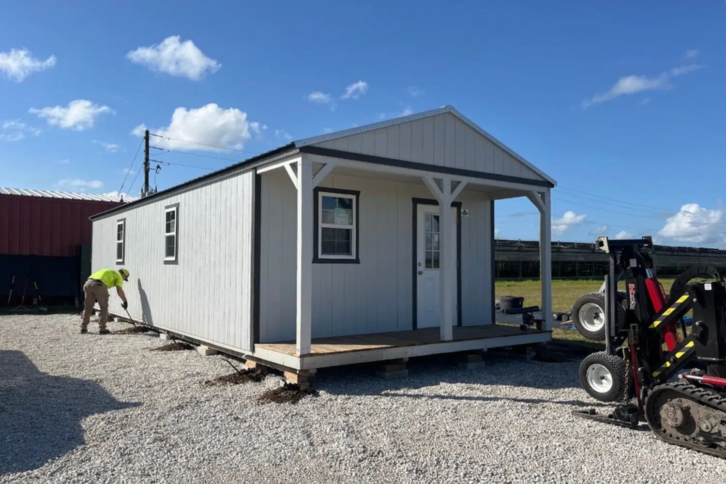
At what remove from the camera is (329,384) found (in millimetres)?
6367

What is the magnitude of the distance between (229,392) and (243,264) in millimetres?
1814

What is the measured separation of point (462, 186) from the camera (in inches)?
300

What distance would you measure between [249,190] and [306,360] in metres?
2.39

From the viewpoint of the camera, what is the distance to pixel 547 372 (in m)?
7.24

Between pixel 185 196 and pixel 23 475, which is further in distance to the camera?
pixel 185 196

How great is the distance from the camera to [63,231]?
1733 centimetres

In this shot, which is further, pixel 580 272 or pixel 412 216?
pixel 580 272

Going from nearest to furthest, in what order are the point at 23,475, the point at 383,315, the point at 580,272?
1. the point at 23,475
2. the point at 383,315
3. the point at 580,272

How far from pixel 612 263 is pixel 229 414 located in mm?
3648

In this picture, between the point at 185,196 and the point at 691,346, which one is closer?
the point at 691,346

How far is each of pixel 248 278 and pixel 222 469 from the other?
3.51 metres

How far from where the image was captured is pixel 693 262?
110 feet

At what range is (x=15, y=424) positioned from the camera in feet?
16.0

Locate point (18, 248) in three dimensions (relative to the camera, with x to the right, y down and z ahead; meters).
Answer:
(-9.99, 0.19, 16.61)

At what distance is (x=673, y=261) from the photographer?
31.9 meters

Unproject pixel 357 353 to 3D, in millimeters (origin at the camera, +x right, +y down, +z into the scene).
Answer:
(-58, 1262, 6512)

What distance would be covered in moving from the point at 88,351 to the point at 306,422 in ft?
17.5

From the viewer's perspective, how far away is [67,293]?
16.7 meters

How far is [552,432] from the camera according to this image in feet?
15.3

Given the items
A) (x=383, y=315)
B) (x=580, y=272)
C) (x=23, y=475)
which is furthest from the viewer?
(x=580, y=272)

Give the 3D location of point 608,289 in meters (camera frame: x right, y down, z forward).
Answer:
(2.07, 0.40, 4.84)

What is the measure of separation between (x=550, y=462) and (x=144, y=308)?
9.18 m
